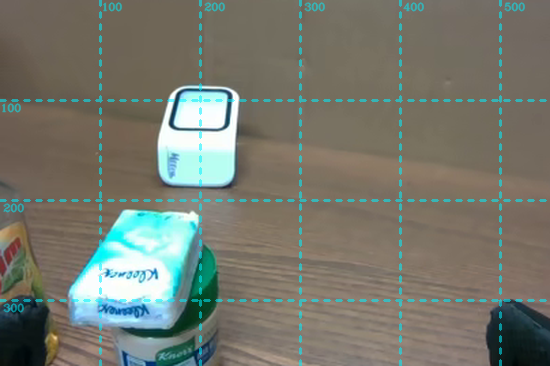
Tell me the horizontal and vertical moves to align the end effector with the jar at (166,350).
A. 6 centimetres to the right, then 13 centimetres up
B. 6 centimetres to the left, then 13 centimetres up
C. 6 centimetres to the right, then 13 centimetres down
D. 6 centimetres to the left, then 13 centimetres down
D

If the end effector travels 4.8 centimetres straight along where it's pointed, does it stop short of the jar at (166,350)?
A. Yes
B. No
A

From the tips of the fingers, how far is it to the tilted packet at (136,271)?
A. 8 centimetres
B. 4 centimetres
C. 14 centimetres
C

